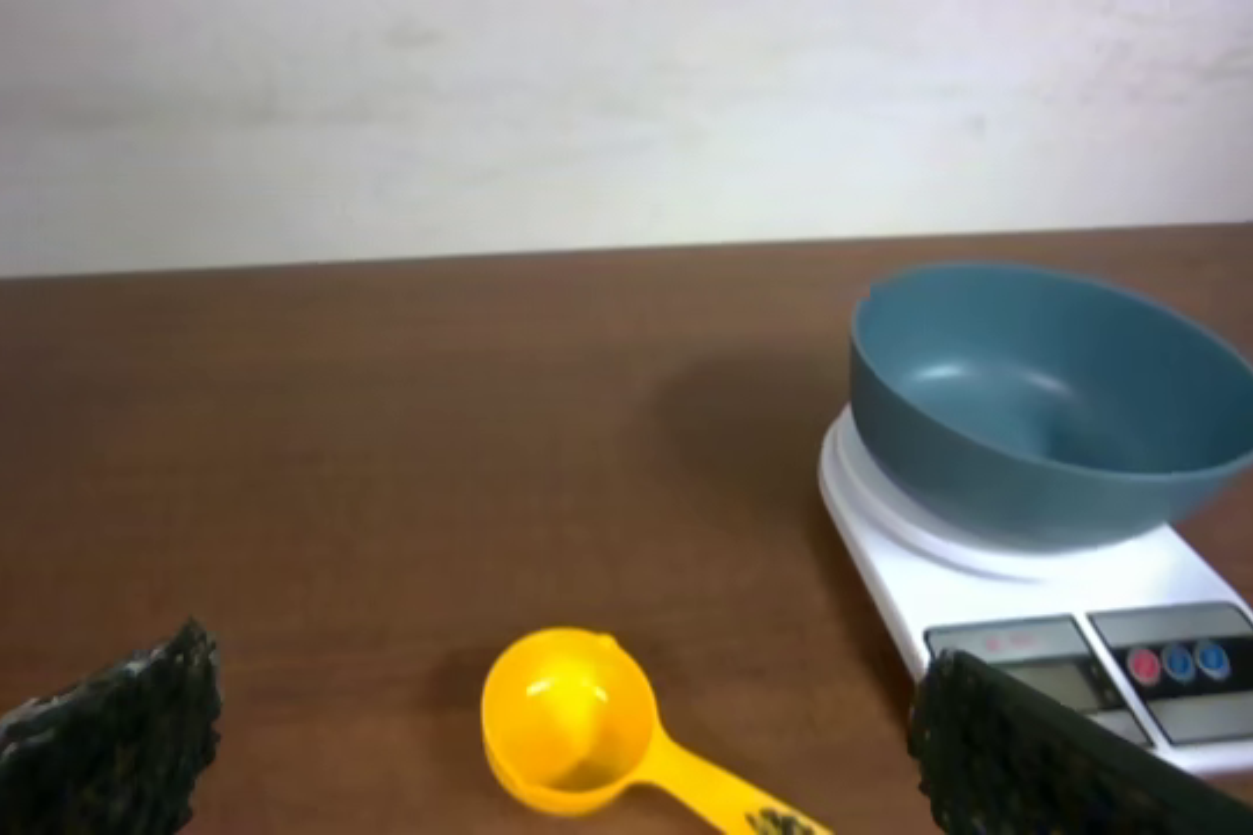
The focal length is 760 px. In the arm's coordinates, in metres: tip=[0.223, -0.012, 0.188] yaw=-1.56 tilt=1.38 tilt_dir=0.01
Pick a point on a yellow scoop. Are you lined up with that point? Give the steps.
Yellow scoop: pixel (581, 743)
Going straight down, the gripper lands: below the image
Gap right in the image ≈ -0.001 m
Gap up in the image ≈ 0.101 m
Image right, in the arm's axes = (cos(yaw), sin(yaw)) = (cos(-1.56), sin(-1.56)) = (0.011, -1.000)
Image up, in the arm's axes = (-sin(yaw), cos(yaw)) = (1.000, 0.011)
Move = gap right × image right + gap up × image up = -0.001 × (0.011, -1.000) + 0.101 × (1.000, 0.011) = (0.101, 0.002) m
Goal = tip + move = (0.223, -0.012) + (0.101, 0.002) = (0.324, -0.010) m
Length of the move = √(0.101² + 0.002²) = 0.101 m
Lined up (within 0.02 m)? 0.101 ≥ 0.02, so no
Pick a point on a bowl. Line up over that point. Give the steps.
Bowl: pixel (1066, 414)
Going straight down, the gripper lands: below the image
Gap right in the image ≈ 0.253 m
Gap up in the image ≈ 0.258 m
Image right, in the arm's axes = (cos(yaw), sin(yaw)) = (cos(-1.56), sin(-1.56)) = (0.011, -1.000)
Image up, in the arm's axes = (-sin(yaw), cos(yaw)) = (1.000, 0.011)
Move = gap right × image right + gap up × image up = 0.253 × (0.011, -1.000) + 0.258 × (1.000, 0.011) = (0.261, -0.250) m
Goal = tip + move = (0.223, -0.012) + (0.261, -0.250) = (0.484, -0.262) m
Length of the move = √(0.261² + (-0.250)²) = 0.361 m
Lined up before moving (within 0.02 m)? 0.361 ≥ 0.02, so no
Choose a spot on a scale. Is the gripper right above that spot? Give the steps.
Scale: pixel (1117, 625)
Going straight down, the gripper lands: below the image
Gap right in the image ≈ 0.226 m
Gap up in the image ≈ 0.144 m
Image right, in the arm's axes = (cos(yaw), sin(yaw)) = (cos(-1.56), sin(-1.56)) = (0.011, -1.000)
Image up, in the arm's axes = (-sin(yaw), cos(yaw)) = (1.000, 0.011)
Move = gap right × image right + gap up × image up = 0.226 × (0.011, -1.000) + 0.144 × (1.000, 0.011) = (0.146, -0.224) m
Goal = tip + move = (0.223, -0.012) + (0.146, -0.224) = (0.369, -0.236) m
Length of the move = √(0.146² + (-0.224)²) = 0.267 m
Lined up (within 0.02 m)? 0.267 ≥ 0.02, so no
